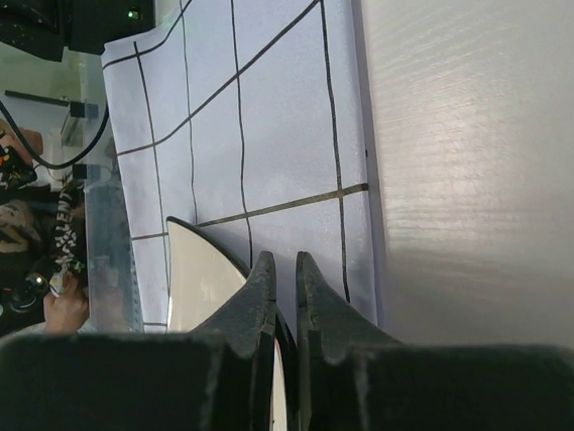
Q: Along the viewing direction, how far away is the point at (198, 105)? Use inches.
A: 10.9 in
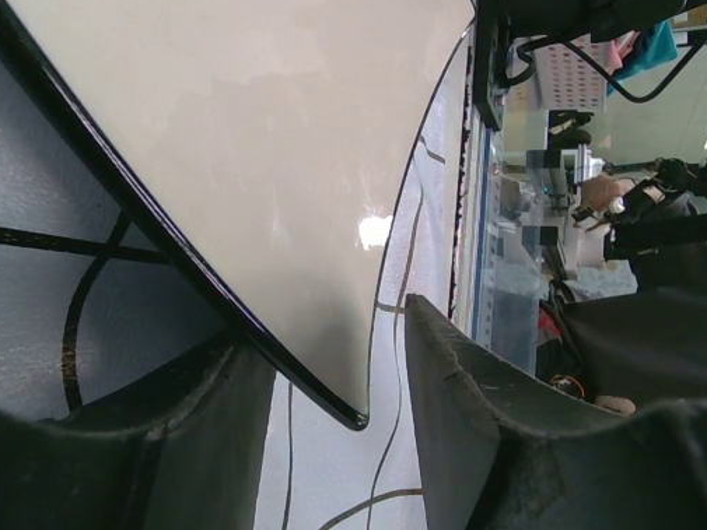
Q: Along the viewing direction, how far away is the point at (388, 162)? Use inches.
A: 7.5 in
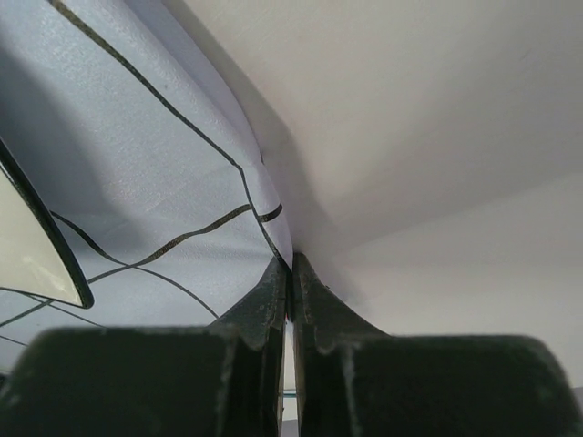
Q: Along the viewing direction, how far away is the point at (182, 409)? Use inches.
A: 1.2 in
